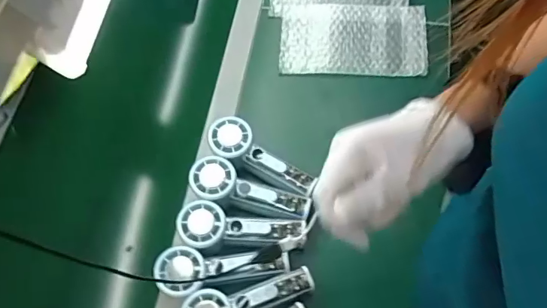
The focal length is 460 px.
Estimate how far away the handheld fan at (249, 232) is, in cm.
56.2
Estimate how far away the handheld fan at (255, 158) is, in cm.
59.4
